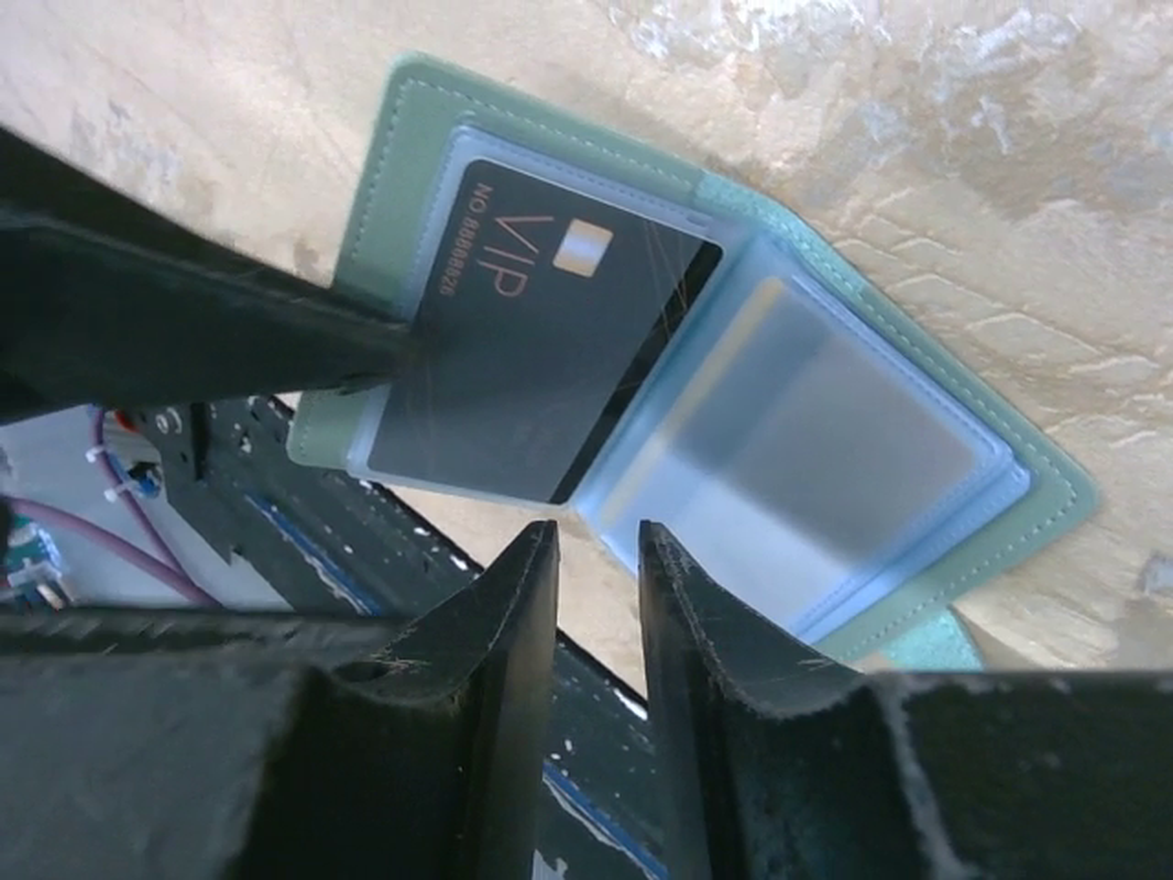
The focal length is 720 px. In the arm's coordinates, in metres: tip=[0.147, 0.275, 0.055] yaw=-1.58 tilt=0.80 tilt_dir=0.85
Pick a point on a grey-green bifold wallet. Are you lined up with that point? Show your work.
Grey-green bifold wallet: at (649, 347)
Spot straight below the gripper: (686, 480)
Error right in the picture ≈ -0.006 m
Error up in the picture ≈ 0.034 m
Picture right, in the arm's axes = (cos(yaw), sin(yaw)) = (cos(-1.58), sin(-1.58)) = (-0.009, -1.000)
Picture up, in the arm's axes = (-sin(yaw), cos(yaw)) = (1.000, -0.009)
Move = error right × picture right + error up × picture up = -0.006 × (-0.009, -1.000) + 0.034 × (1.000, -0.009) = (0.034, 0.006) m
Target = tip + move = (0.147, 0.275) + (0.034, 0.006) = (0.181, 0.281) m
Distance to move = √(0.034² + 0.006²) = 0.035 m
Lined up (within 0.02 m)? 0.035 ≥ 0.02, so no
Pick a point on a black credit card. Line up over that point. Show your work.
Black credit card: at (559, 292)
Spot straight below the gripper: (686, 480)
Error right in the picture ≈ -0.014 m
Error up in the picture ≈ 0.048 m
Picture right, in the arm's axes = (cos(yaw), sin(yaw)) = (cos(-1.58), sin(-1.58)) = (-0.009, -1.000)
Picture up, in the arm's axes = (-sin(yaw), cos(yaw)) = (1.000, -0.009)
Move = error right × picture right + error up × picture up = -0.014 × (-0.009, -1.000) + 0.048 × (1.000, -0.009) = (0.048, 0.014) m
Target = tip + move = (0.147, 0.275) + (0.048, 0.014) = (0.195, 0.289) m
Distance to move = √(0.048² + 0.014²) = 0.050 m
Lined up to begin with (within 0.02 m)? 0.050 ≥ 0.02, so no
